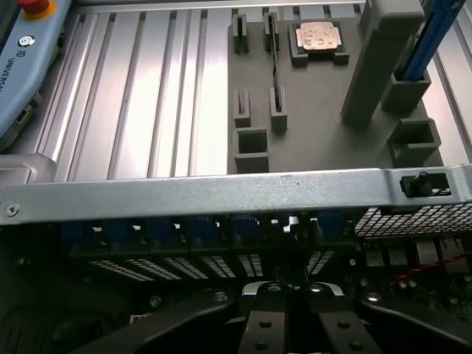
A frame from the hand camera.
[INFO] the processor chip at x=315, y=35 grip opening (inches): 2
